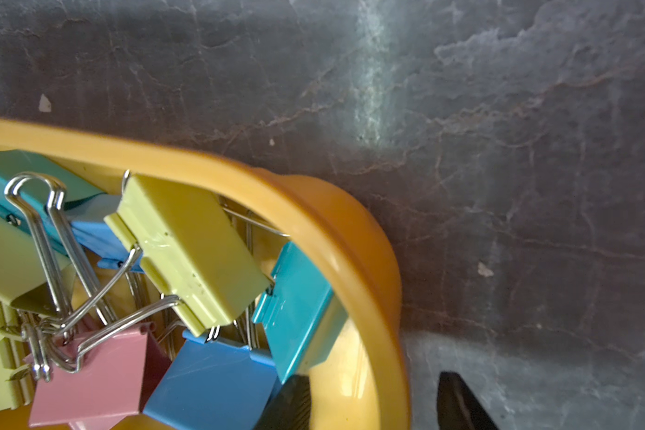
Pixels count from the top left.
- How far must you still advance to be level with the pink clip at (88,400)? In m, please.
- ~0.019m
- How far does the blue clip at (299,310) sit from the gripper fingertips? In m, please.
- ~0.035m
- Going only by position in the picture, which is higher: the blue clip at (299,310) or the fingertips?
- the blue clip at (299,310)
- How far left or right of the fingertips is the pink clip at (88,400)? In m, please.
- 0.115m left
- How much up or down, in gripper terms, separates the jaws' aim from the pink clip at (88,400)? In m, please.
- 0.031m down
